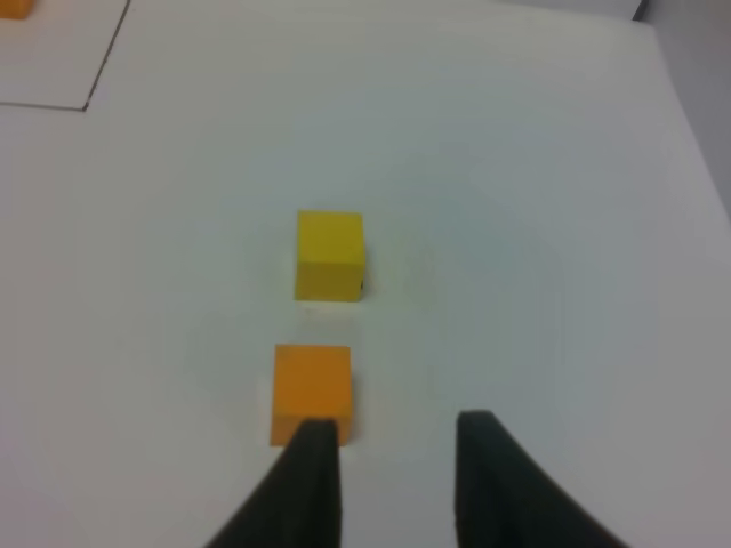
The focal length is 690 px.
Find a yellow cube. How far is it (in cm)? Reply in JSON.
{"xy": [330, 255], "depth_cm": 40.5}
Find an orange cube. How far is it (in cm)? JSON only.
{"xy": [312, 392], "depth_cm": 35.3}
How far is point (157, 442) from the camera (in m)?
0.359
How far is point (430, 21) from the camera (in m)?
0.651
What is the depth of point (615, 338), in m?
0.450
